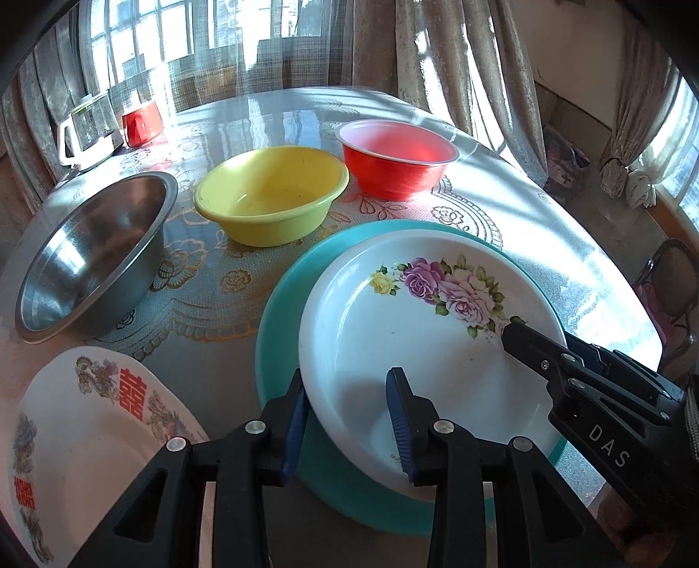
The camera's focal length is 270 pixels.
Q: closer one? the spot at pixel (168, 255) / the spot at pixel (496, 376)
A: The spot at pixel (496, 376)
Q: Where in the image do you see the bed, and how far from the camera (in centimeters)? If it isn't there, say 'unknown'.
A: unknown
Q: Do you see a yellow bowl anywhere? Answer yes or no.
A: Yes
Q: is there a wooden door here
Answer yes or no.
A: No
